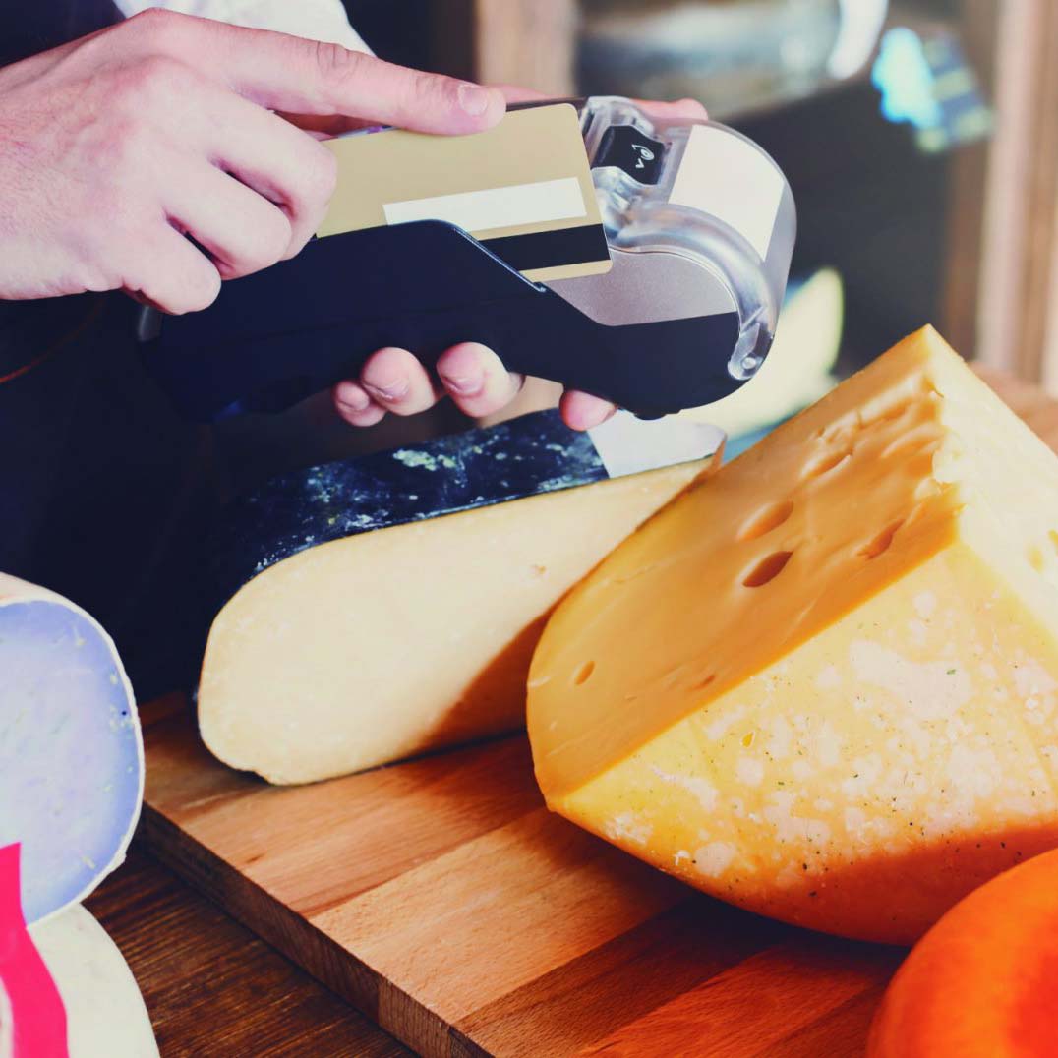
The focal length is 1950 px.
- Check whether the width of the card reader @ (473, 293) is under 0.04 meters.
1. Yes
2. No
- 2. No
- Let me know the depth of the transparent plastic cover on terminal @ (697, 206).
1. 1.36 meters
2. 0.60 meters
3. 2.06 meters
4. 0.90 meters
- 2. 0.60 meters
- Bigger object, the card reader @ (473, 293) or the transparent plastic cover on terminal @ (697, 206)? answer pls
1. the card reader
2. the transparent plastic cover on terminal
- 1. the card reader
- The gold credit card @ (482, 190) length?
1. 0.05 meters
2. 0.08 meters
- 2. 0.08 meters
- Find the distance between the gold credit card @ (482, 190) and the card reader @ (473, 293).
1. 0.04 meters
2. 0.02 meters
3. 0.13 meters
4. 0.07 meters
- 1. 0.04 meters
